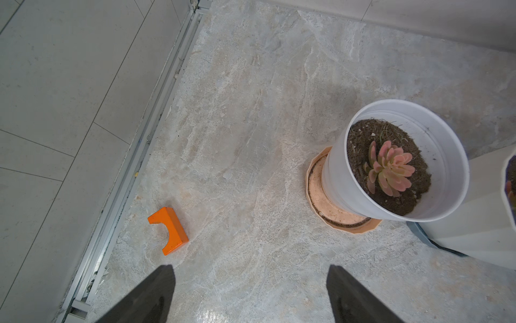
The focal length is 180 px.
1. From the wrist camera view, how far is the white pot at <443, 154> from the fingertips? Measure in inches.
10.3 inches
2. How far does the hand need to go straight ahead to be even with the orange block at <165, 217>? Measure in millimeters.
145 millimeters
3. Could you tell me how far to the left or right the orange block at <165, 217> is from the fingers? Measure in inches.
Left 4.9 inches
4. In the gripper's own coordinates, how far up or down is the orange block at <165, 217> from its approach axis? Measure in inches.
Down 3.5 inches
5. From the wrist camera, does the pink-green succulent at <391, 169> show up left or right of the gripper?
Right
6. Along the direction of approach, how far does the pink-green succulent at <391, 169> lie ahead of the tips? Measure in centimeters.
12.6 centimeters
